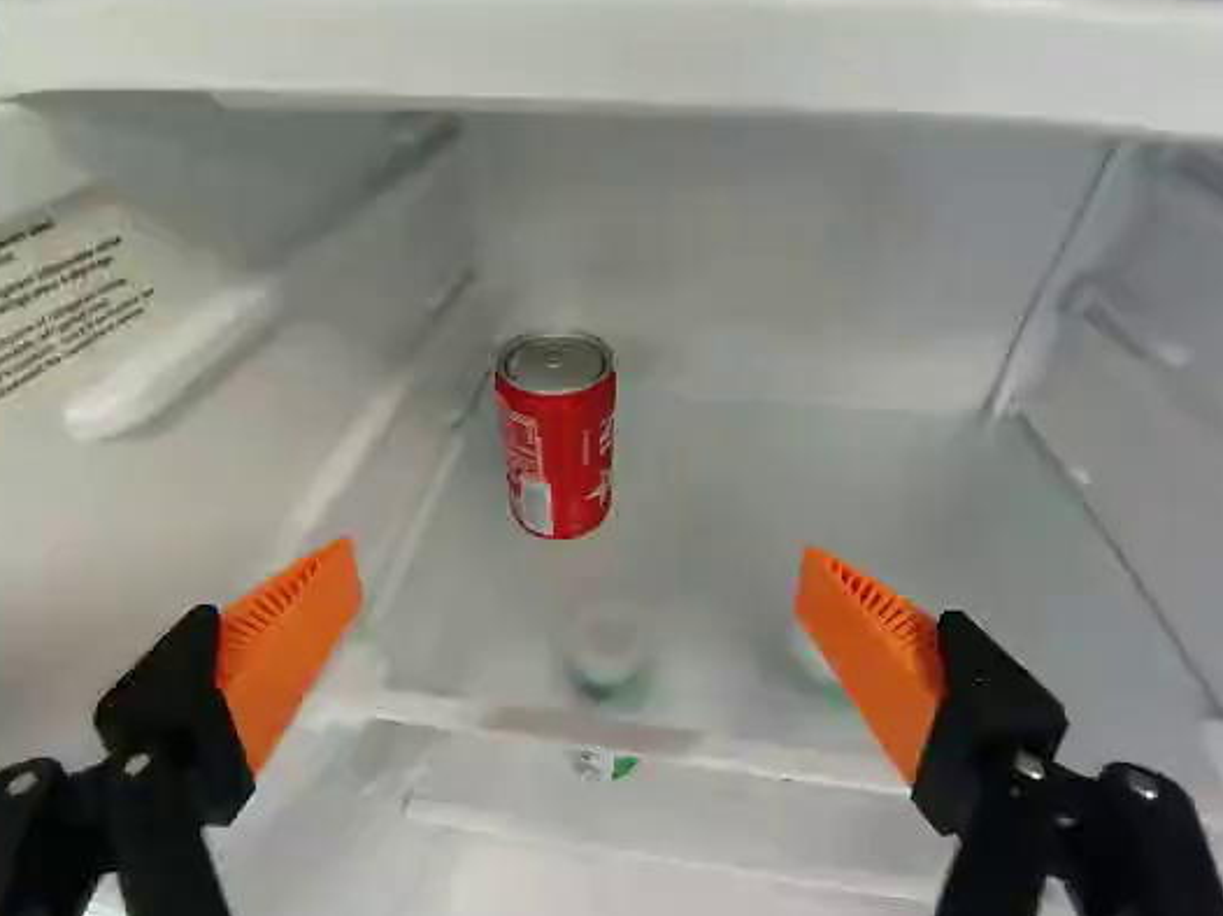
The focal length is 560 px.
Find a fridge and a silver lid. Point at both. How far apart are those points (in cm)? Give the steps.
Fridge: at (900, 152), depth ≈ 30.8 cm
Silver lid: at (540, 363), depth ≈ 25.8 cm
Offset across the image ≈ 23.4 cm
Depth offset = 30.8 − 25.8 = 5.0 cm
Straight-line distance = √(offset across the image² + depth offset²) = √(23.4² + 5.0²) = 23.9 cm
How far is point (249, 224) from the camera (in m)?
0.175
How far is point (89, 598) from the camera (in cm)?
13.5
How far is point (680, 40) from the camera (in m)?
0.077
